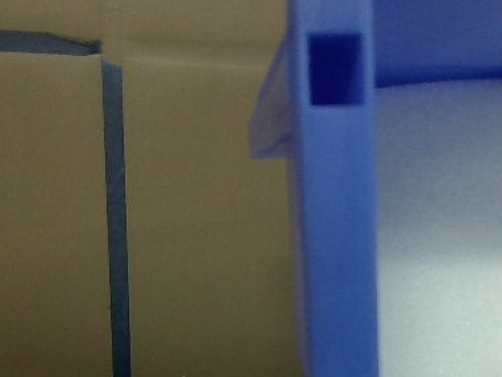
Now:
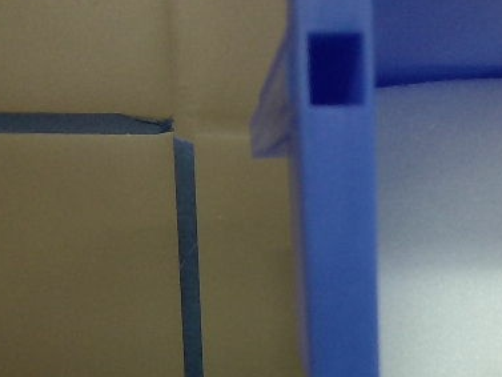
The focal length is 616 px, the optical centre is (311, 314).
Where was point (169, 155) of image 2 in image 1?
[97, 78]
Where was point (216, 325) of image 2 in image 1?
[142, 251]
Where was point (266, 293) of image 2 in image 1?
[193, 222]
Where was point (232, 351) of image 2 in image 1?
[158, 277]
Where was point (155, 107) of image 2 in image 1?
[83, 28]
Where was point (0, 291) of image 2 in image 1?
out of view
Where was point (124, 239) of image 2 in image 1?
[51, 160]
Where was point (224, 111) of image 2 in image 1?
[153, 35]
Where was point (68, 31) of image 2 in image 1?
out of view
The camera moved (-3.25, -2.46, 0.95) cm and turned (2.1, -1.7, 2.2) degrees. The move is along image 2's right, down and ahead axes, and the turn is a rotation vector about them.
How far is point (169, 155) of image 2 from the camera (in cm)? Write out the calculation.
Same point in image 1: (97, 78)
Lens distortion: small
Without the rotation = (97, 78) rotated by (-2.1, 1.7, -2.2) degrees = (112, 114)
Shift in x = 112 − 169 = -57 px
Pixels from centre = 112 − 311 = -199 px
Depth = (focal length × move right − pixels from centre × move ahead) ÷ shift = (616 × (-3.25) − (-199) × 0.95) ÷ (-57) = (-2002 − (-189.05)) ÷ (-57) = -1812.95 ÷ (-57) = 31.8 cm
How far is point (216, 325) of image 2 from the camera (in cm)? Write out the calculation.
Same point in image 1: (142, 251)
Lens distortion: small
Without the rotation = (142, 251) rotated by (-2.1, 1.7, -2.2) degrees = (160, 280)
Shift in x = 160 − 216 = -56 px
Pixels from centre = 160 − 311 = -151 px
Depth = (focal length × move right − pixels from centre × move ahead) ÷ shift = (616 × (-3.25) − (-151) × 0.95) ÷ (-56) = (-2002 − (-143.45)) ÷ (-56) = -1858.55 ÷ (-56) = 33.2 cm
